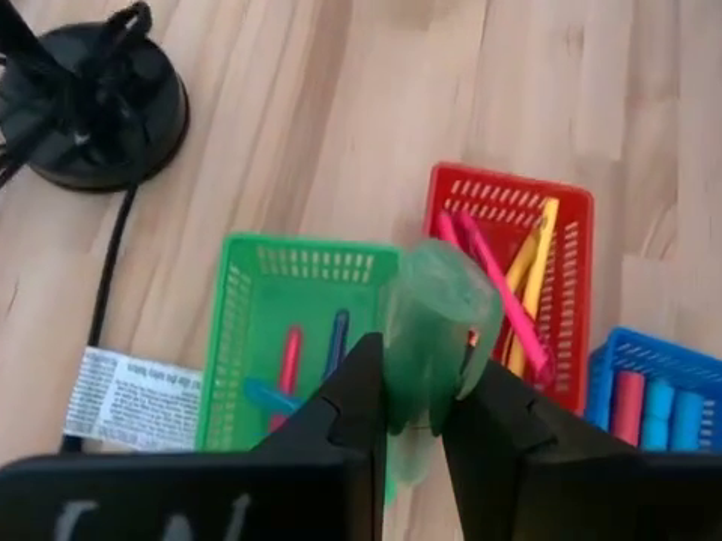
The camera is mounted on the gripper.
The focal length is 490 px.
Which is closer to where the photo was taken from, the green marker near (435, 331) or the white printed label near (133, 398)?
The green marker
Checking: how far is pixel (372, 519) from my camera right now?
0.061 m
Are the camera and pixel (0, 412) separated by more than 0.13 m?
Yep
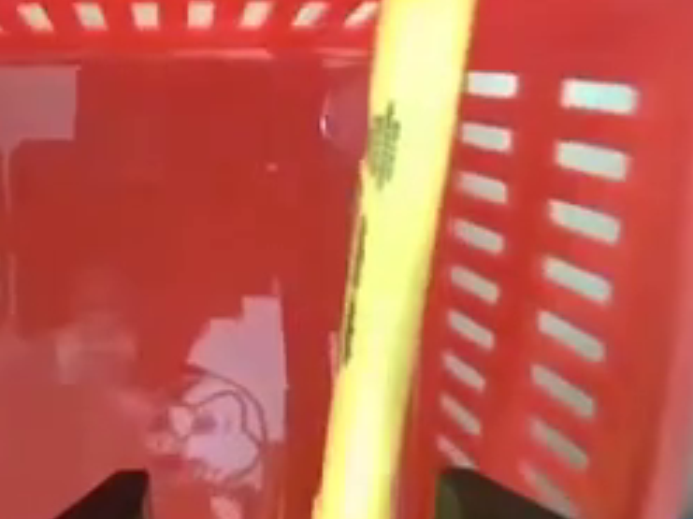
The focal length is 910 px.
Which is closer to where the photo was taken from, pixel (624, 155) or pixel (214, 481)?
Pixel (624, 155)
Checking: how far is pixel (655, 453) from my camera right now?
0.099 m
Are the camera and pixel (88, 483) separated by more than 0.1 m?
Yep
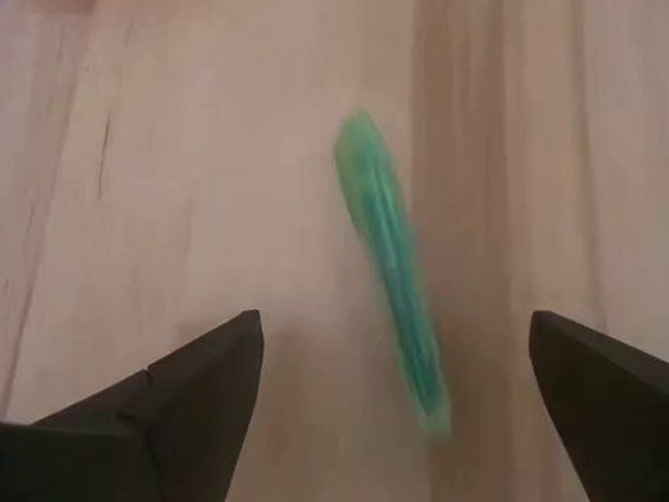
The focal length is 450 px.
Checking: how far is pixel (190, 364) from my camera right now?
0.075 m
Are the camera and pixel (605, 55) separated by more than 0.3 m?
Nope
